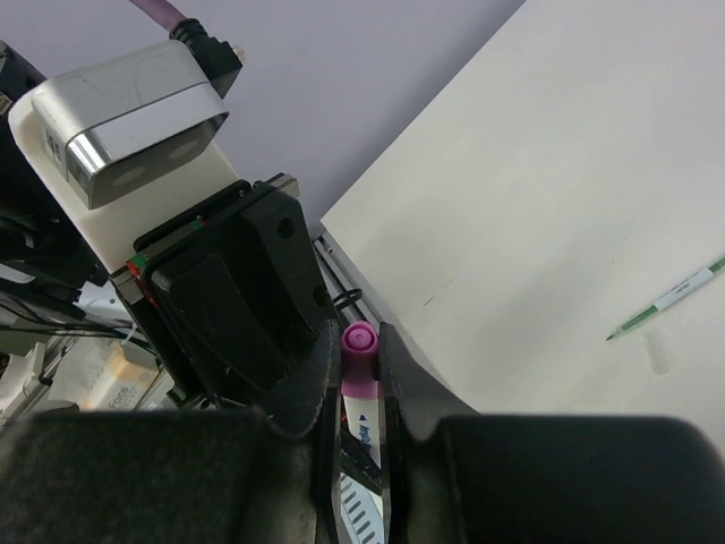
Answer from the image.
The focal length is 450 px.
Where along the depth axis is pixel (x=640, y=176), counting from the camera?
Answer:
Approximately 42.6cm.
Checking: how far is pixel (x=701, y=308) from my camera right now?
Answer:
Approximately 34.6cm.
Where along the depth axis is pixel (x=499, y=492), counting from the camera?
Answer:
Approximately 3.1cm.
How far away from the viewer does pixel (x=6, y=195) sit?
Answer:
Approximately 16.9cm.
